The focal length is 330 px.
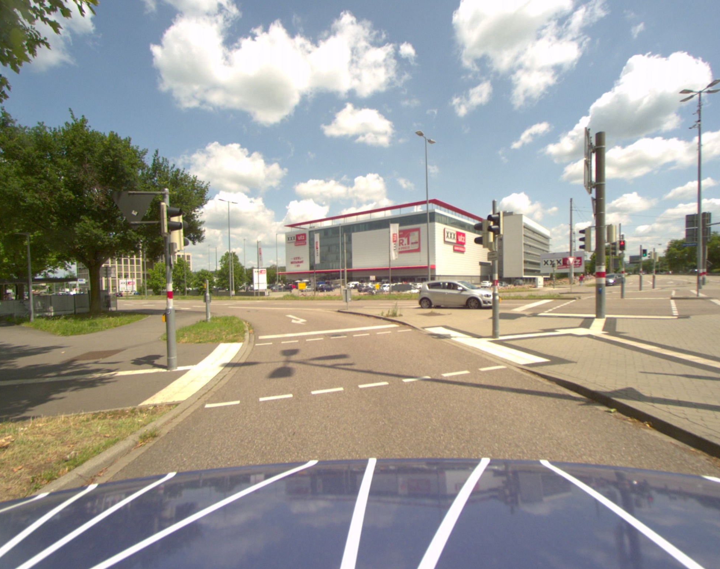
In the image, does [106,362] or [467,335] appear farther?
[467,335]

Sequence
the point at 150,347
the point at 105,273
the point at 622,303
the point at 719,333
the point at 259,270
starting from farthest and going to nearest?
the point at 259,270 → the point at 105,273 → the point at 622,303 → the point at 150,347 → the point at 719,333

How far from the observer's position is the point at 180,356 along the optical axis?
8800 mm

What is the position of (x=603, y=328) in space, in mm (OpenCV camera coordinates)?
(7450, 1366, 9916)

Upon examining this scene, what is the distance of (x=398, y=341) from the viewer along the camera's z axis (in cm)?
964

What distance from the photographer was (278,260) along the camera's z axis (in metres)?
75.9

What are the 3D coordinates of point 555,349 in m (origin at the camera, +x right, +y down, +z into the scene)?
(4.57, 1.52, 7.59)

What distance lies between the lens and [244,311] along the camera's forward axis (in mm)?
23487

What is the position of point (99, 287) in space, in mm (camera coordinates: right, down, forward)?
(-16161, 181, 21465)

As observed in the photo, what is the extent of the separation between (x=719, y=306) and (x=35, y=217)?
33142 millimetres

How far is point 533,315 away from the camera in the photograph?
13.9 meters

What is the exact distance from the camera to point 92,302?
24511 millimetres

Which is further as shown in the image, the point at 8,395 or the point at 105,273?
the point at 105,273

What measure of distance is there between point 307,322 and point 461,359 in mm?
9319

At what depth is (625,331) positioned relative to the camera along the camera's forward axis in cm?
946

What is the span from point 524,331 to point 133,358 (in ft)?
36.4

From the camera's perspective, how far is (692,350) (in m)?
6.66

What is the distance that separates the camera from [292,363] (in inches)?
293

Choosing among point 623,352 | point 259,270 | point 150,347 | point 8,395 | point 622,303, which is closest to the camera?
point 8,395

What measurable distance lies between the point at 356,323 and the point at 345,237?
4019cm

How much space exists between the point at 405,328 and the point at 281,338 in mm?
4298

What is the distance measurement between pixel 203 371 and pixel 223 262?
74073 mm

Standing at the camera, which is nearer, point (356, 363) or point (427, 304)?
point (356, 363)
